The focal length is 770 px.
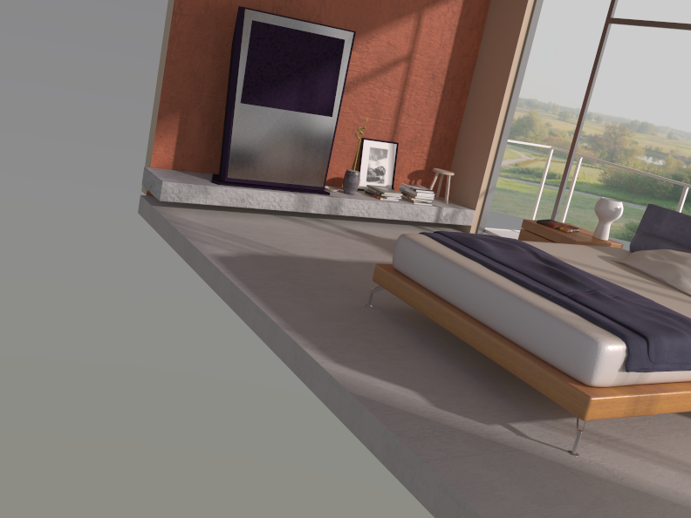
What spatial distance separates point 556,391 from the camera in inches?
154

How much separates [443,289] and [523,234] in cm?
226

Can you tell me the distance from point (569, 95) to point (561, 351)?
71.4ft

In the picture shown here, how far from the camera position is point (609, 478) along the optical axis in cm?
365

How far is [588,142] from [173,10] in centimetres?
1984

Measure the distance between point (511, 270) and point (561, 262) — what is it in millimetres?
620

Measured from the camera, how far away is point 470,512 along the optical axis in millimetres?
3150

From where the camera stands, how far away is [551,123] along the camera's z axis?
24.4 m

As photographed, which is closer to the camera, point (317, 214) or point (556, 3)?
point (317, 214)

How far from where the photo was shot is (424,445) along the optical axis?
3.58m

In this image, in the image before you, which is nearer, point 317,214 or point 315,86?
point 315,86

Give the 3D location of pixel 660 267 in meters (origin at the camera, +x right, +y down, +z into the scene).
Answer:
(2.15, 0.06, 5.39)

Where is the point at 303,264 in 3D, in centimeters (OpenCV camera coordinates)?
(-33, 4, 605)

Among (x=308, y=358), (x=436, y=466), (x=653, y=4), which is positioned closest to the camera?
(x=436, y=466)

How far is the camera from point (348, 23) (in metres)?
7.69

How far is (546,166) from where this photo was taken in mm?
8847

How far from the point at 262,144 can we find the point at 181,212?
0.99m

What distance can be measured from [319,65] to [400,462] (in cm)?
460

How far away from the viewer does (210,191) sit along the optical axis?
6.92 metres

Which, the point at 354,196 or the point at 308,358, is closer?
the point at 308,358

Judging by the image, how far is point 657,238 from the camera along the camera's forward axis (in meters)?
6.01

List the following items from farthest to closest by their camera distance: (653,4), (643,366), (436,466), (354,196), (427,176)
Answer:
(653,4)
(427,176)
(354,196)
(643,366)
(436,466)

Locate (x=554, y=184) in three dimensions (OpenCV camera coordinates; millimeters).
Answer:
(6629, -2374, 24833)
